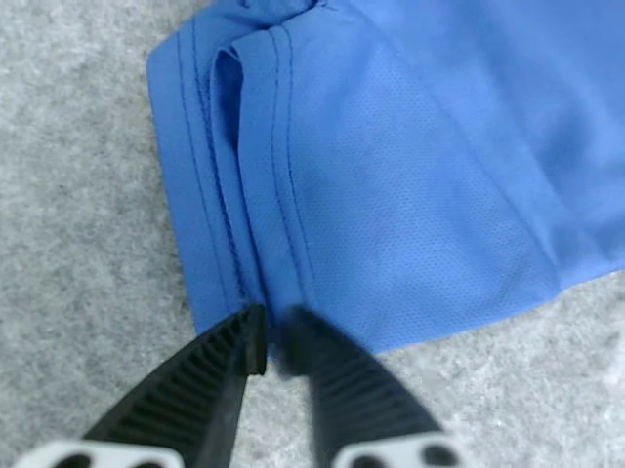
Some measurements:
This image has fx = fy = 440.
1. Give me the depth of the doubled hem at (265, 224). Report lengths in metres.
0.132 metres
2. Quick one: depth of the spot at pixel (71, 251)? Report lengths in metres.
0.136 metres
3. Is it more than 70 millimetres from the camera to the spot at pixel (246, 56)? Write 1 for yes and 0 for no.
1
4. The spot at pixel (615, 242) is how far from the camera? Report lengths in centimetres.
15.3 centimetres
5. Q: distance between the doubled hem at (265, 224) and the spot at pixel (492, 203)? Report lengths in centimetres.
7.5 centimetres
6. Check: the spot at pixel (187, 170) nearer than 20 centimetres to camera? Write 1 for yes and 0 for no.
1
